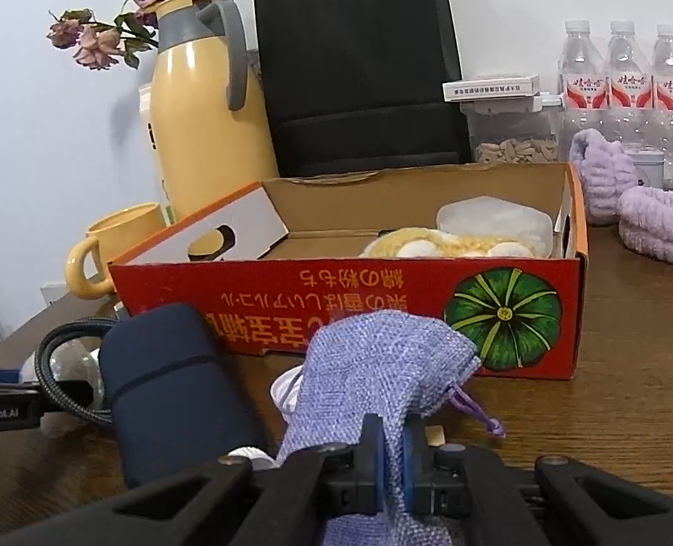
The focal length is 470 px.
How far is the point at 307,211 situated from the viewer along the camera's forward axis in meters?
0.506

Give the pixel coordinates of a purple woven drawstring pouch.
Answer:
(384, 370)

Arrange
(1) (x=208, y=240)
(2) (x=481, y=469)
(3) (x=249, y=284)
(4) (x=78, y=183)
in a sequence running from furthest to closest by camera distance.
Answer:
(4) (x=78, y=183) > (1) (x=208, y=240) > (3) (x=249, y=284) > (2) (x=481, y=469)

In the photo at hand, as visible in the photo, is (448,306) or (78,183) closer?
(448,306)

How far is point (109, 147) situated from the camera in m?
0.906

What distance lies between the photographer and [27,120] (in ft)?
3.216

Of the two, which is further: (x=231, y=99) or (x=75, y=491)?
(x=231, y=99)

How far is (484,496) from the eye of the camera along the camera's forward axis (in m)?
0.071

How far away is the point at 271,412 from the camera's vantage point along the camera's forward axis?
0.814 ft

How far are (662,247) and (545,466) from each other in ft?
1.063

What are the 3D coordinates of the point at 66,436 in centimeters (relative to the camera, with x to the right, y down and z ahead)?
(-18.0, 10.0, 25.9)

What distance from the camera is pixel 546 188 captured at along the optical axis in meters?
0.388

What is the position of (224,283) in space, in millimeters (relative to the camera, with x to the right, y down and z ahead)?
(-69, 6, 284)

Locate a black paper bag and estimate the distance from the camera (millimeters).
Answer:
(359, 73), 552 millimeters

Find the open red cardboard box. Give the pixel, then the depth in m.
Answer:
(352, 294), 0.248 m

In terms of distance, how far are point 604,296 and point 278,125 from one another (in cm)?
47.7

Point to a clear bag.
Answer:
[492, 222]

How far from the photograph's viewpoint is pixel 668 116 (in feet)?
1.521

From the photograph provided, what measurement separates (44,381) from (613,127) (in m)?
0.632

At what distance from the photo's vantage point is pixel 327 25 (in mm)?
545

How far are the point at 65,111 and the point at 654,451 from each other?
1.177m
